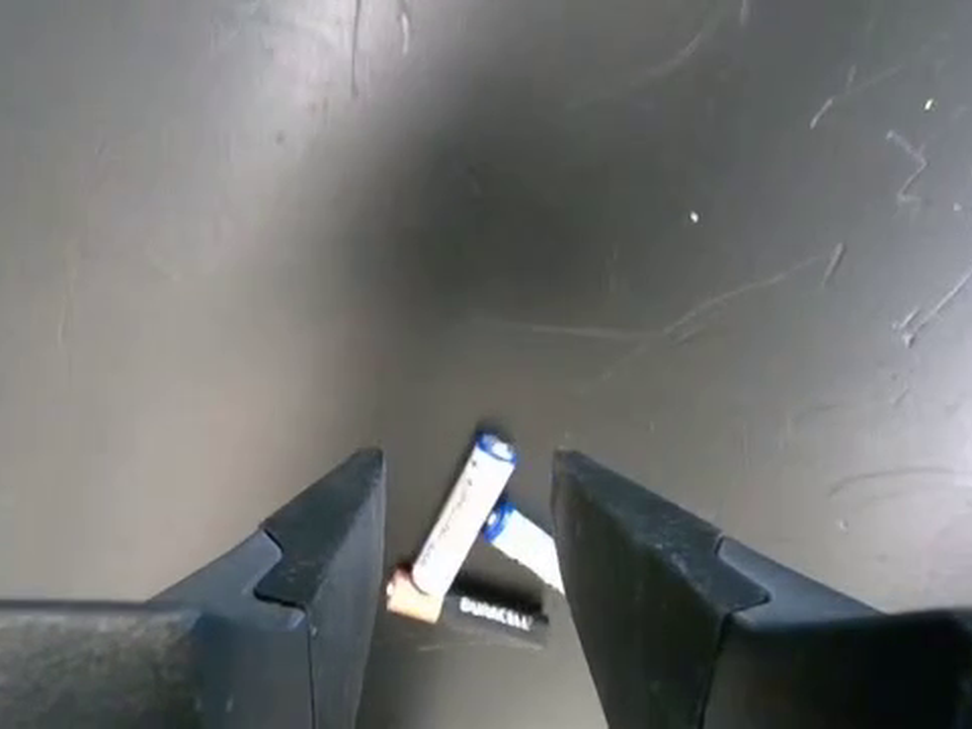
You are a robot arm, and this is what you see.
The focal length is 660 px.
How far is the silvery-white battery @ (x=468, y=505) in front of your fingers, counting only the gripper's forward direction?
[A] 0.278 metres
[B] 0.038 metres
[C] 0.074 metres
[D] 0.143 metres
B
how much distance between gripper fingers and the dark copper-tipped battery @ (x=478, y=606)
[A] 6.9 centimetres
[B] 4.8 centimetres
A
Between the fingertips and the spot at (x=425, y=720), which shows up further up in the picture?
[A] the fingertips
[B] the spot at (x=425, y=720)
A
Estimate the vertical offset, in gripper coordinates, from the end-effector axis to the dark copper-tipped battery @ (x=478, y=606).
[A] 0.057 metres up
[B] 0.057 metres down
B
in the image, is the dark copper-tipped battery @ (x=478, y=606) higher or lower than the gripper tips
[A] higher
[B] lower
B
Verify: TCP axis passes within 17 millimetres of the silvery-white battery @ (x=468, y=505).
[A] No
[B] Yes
A
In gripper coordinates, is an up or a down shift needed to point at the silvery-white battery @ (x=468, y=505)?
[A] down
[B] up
A
